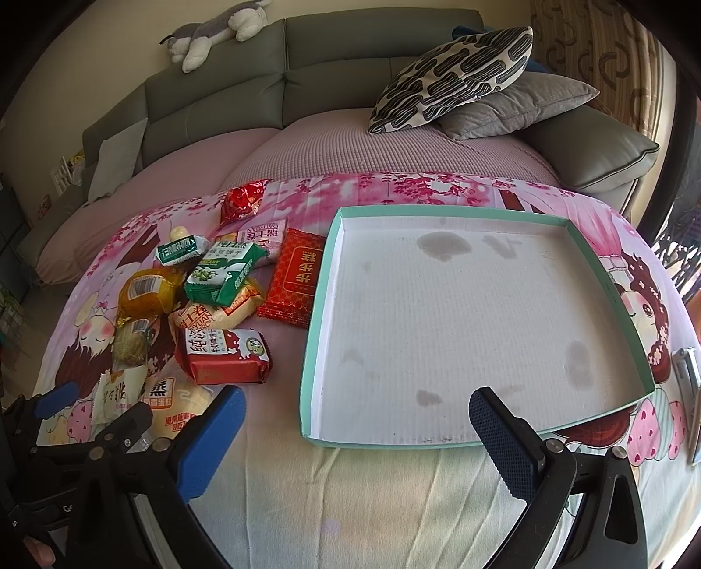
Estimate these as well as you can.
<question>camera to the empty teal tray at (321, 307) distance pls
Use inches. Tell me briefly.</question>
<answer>The camera is 8.2 in from the empty teal tray at (321, 307).</answer>
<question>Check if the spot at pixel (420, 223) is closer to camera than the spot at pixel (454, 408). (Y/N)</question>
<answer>N</answer>
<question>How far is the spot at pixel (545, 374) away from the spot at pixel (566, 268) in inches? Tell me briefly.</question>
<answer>I get 5.7 in.</answer>
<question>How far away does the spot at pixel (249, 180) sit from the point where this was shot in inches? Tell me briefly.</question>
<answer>About 18.2 in.</answer>
